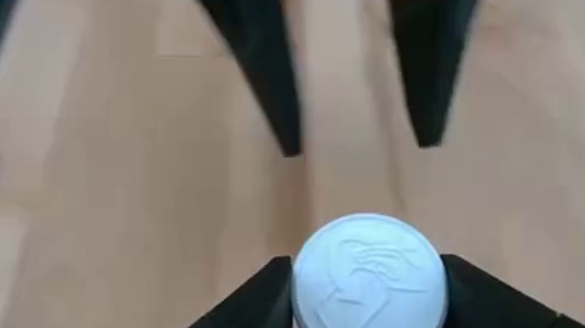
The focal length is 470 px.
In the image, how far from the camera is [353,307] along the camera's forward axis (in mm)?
91

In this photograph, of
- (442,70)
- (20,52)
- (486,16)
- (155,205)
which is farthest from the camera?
(486,16)

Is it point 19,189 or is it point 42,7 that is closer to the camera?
point 19,189

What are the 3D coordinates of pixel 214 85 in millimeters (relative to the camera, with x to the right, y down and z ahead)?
(-45, -45, 275)

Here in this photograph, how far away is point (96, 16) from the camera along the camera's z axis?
301 mm

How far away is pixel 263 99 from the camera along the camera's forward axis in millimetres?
148

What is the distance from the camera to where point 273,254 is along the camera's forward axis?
8.67 inches

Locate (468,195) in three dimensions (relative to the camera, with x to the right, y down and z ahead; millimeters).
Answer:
(93, 17, 240)

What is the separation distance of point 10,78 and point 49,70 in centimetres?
2.1

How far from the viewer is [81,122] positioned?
25.7 centimetres

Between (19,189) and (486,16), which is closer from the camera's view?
(19,189)

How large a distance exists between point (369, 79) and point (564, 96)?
12.2cm

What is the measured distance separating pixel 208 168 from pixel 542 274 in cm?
17.7

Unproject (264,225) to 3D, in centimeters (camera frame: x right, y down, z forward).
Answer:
(-1.4, 3.1, 22.8)

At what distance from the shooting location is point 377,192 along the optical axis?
24.0cm

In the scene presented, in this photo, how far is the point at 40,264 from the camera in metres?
0.215

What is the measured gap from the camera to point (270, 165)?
0.247 meters

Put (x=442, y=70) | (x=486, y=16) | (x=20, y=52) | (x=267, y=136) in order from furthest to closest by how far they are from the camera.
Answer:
1. (x=486, y=16)
2. (x=20, y=52)
3. (x=267, y=136)
4. (x=442, y=70)

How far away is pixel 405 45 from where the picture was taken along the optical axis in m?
0.180

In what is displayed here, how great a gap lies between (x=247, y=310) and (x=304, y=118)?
0.197m

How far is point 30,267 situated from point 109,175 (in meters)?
0.056

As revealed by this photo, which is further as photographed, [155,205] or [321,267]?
[155,205]

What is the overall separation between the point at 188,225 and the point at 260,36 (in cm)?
11.6
